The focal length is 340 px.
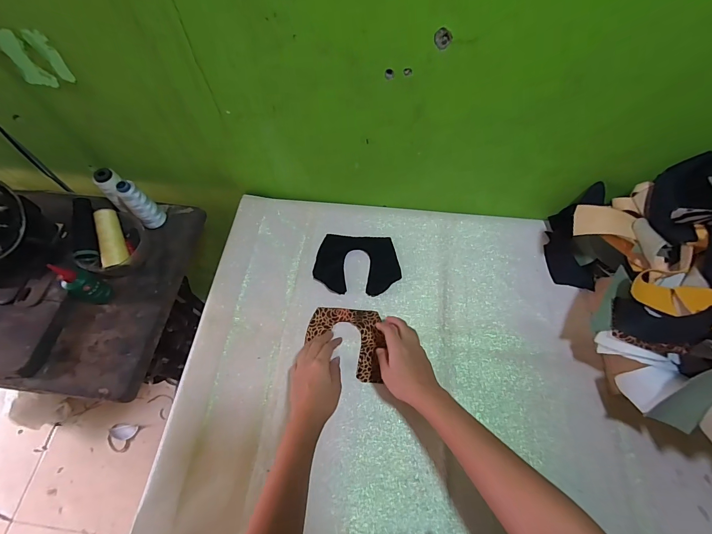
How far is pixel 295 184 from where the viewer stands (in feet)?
2.268

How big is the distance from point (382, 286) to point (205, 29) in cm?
46.1

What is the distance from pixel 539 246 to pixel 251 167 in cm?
58.0

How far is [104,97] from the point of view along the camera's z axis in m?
0.559

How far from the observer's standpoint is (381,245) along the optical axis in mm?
668

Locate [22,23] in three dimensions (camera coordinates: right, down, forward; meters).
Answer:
(-0.454, -0.331, 0.461)

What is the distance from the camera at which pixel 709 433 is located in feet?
1.325

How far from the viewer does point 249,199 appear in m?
0.724

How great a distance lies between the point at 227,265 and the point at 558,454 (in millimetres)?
629

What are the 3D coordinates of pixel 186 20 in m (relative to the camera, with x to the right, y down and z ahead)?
(-0.214, -0.312, 0.427)

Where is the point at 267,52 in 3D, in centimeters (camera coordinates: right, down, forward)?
(-11.8, -28.6, 45.1)

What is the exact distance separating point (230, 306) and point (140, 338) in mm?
168

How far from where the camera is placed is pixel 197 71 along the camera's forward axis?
49.1 centimetres

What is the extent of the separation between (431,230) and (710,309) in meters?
0.405

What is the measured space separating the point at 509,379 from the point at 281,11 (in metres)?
0.612

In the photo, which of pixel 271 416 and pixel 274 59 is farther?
pixel 271 416

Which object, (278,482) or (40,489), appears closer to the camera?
(278,482)

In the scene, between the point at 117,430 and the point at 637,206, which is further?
the point at 117,430

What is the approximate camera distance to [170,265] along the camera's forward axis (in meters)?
0.657

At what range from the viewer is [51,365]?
0.588m

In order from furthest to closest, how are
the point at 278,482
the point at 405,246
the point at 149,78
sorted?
the point at 405,246
the point at 149,78
the point at 278,482

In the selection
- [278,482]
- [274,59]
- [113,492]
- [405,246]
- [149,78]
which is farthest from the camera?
[113,492]

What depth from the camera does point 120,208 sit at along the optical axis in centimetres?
68.0
